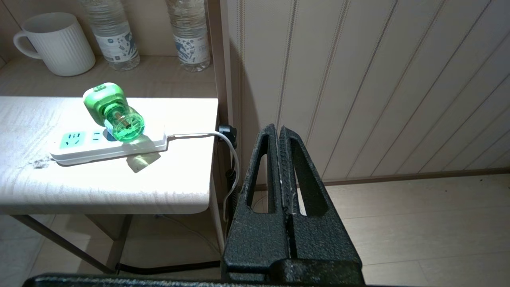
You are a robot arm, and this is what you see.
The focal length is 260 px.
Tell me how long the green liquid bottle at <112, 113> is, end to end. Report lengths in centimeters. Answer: 8.8 cm
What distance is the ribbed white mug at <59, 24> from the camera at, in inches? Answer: 21.2 in
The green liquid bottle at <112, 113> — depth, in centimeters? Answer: 35.5 cm
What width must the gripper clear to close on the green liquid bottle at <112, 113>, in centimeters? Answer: 5.1 cm
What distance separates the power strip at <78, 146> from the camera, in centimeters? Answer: 39.4 cm
